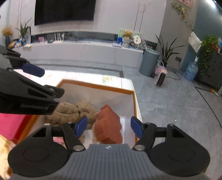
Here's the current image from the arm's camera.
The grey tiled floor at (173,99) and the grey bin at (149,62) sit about 0.64 m from each other.
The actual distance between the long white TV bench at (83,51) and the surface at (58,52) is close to 0.46 m.
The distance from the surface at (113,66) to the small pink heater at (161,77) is 0.77 m.
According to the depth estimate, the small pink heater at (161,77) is 1.23 m from the camera.
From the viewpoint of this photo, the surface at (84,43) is 1.50 m away.
